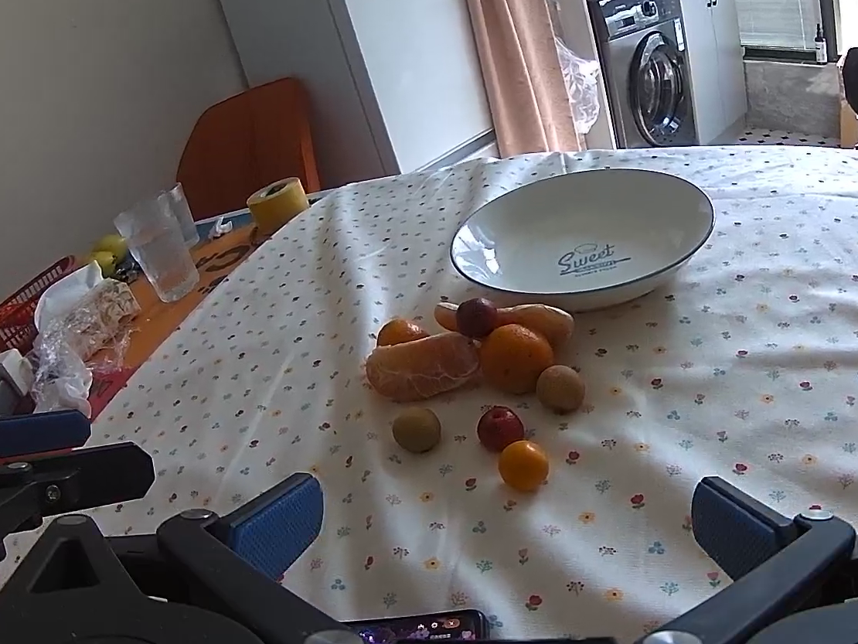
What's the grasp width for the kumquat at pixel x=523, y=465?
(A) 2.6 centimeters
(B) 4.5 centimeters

A

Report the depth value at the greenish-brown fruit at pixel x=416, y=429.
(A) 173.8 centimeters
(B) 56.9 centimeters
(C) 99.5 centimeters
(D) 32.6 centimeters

D

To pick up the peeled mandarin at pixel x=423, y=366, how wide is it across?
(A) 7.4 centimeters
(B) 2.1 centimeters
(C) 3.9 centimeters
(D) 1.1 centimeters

C

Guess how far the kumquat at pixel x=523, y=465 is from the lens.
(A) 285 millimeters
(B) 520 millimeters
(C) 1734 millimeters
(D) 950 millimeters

A

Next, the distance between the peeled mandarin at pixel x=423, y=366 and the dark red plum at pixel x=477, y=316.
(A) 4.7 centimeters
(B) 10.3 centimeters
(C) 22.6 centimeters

A

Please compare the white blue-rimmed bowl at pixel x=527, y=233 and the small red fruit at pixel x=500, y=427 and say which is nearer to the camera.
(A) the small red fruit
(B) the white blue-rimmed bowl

A

